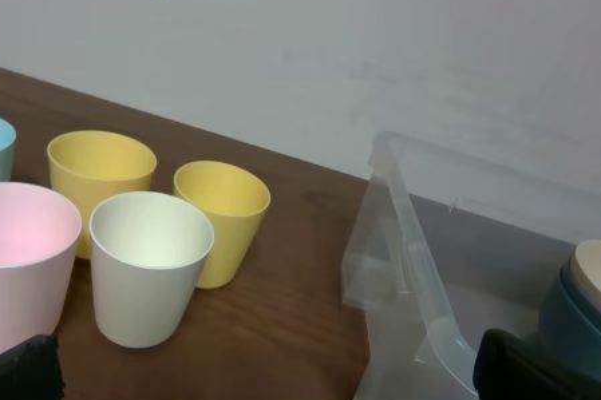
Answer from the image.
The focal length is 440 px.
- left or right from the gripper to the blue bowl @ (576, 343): right
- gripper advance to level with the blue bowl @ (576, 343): 0.176 m
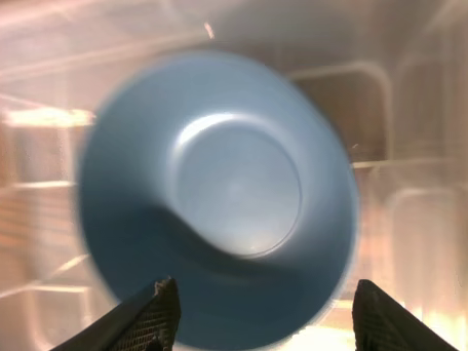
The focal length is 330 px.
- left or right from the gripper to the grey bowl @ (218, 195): left
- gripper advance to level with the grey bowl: 0.173 m
